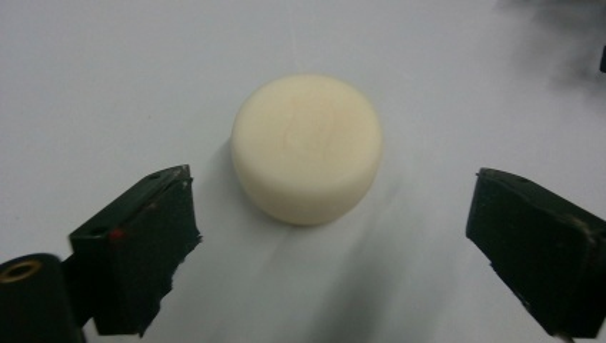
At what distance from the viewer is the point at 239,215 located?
14.8 cm

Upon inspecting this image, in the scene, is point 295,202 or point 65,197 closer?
point 295,202

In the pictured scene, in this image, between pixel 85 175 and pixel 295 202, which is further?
pixel 85 175

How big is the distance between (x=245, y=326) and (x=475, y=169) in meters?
0.135

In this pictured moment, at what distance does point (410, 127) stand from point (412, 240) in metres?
0.065

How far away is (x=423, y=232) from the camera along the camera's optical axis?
0.145 metres

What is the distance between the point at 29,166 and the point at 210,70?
0.108 metres

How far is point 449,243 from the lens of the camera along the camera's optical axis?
5.60 inches

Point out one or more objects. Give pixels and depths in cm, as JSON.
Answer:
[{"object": "soap bar", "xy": [308, 146], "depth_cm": 12.1}]

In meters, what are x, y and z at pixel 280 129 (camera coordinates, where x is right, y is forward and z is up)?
(-0.009, 0.124, 0.017)

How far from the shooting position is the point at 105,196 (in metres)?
0.151

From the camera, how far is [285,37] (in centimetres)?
20.7

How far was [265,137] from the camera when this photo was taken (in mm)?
122

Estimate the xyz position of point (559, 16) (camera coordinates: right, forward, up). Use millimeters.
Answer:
(185, 223, 112)

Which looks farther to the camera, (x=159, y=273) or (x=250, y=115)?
(x=250, y=115)

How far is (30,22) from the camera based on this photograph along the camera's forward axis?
0.211m

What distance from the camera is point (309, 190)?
115 millimetres

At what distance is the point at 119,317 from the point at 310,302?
82 millimetres
